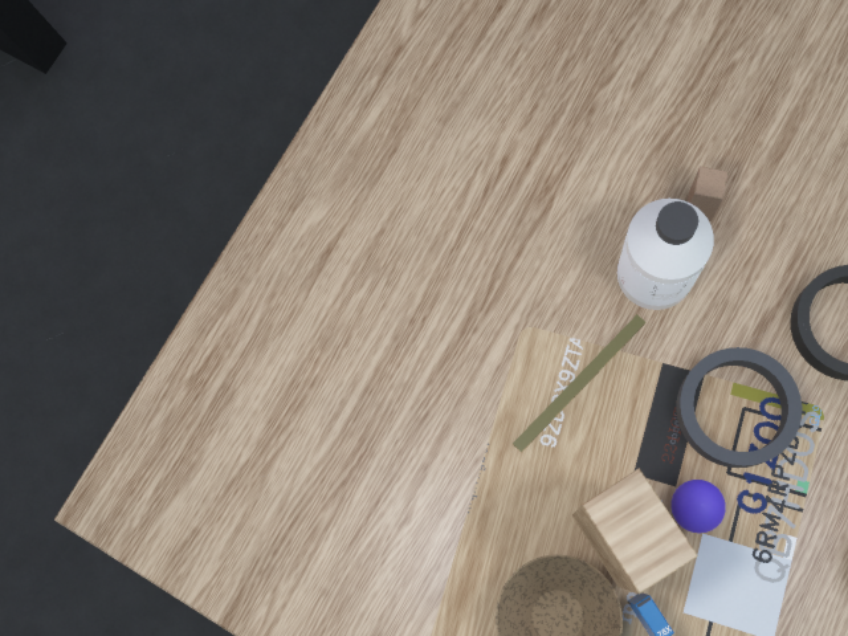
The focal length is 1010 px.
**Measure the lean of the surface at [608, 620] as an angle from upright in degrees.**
Around 35 degrees.

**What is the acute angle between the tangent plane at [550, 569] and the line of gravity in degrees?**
Around 36 degrees.

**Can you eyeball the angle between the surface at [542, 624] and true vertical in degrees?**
Around 89 degrees.

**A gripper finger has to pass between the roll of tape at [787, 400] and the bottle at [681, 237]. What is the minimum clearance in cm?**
Around 5.4 cm.

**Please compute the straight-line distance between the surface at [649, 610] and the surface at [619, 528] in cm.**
Around 12.5 cm.

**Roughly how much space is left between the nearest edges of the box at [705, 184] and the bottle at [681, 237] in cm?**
Around 2.5 cm.

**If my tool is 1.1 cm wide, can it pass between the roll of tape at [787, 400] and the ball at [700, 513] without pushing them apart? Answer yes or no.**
Yes.

